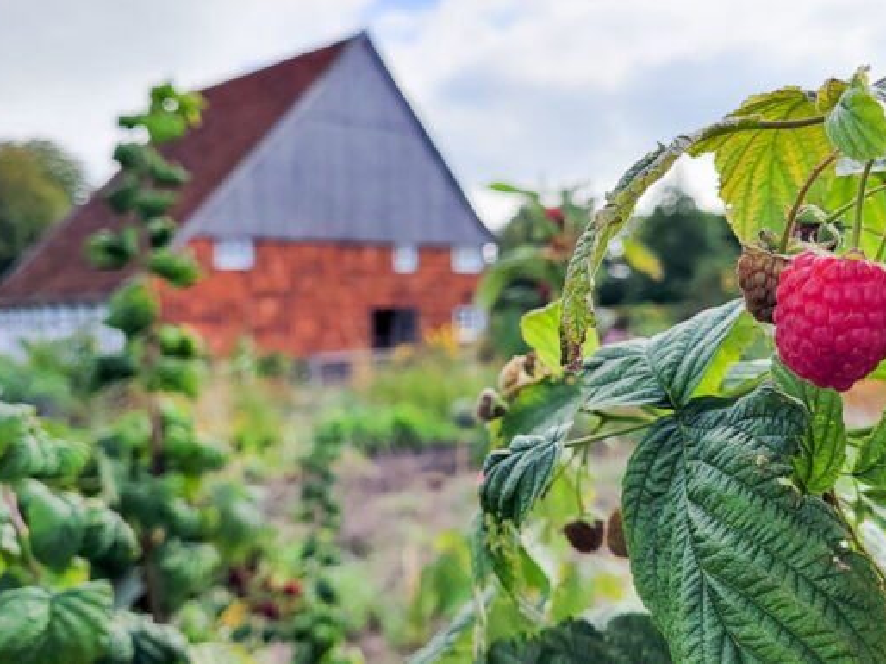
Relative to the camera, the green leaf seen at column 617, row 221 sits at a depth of 8 in.
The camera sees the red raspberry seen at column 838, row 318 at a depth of 8 in.
